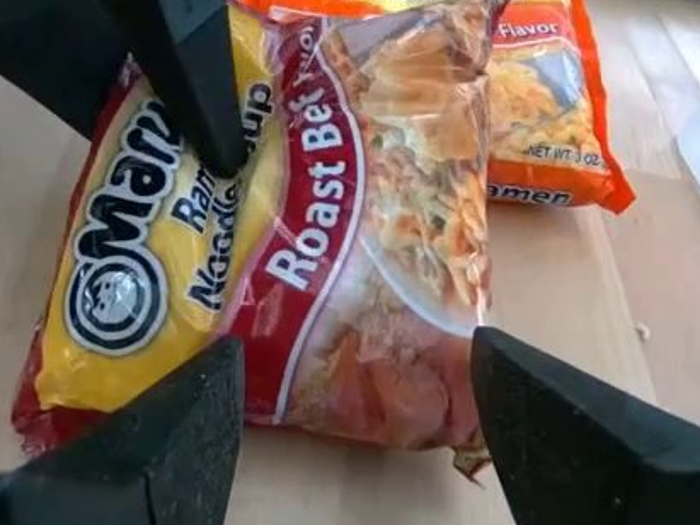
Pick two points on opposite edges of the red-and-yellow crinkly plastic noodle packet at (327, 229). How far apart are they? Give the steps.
Actual span ≈ 9.0 cm
Edge pixels: (69, 222), (486, 234)
Span in the image = √((486 − 69)² + (234 − 222)²) = 417 px
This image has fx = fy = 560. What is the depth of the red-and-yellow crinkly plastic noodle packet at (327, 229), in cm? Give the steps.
Depth = focal length × actual span / span in the image = 560 × 9.0 / 417 = 12.1 cm
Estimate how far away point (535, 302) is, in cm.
16.7
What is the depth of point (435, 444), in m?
0.12
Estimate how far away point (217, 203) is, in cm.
12.3
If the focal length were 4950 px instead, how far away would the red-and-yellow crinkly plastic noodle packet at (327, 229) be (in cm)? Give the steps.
Depth = focal length × actual span / span in the image = 4950 × 9.0 / 417 = 106.8 cm
